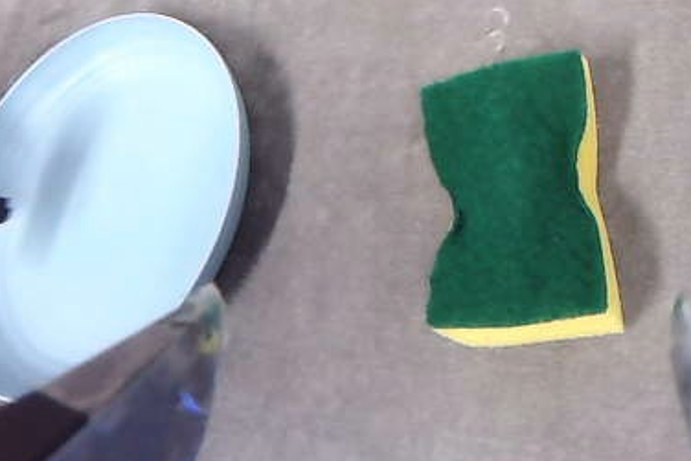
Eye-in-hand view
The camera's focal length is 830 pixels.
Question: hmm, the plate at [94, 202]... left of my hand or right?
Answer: Left

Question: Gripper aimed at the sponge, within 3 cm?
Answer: No

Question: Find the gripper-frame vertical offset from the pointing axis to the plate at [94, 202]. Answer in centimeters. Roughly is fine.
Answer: Down by 11 cm

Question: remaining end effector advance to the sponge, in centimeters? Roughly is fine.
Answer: 16 cm

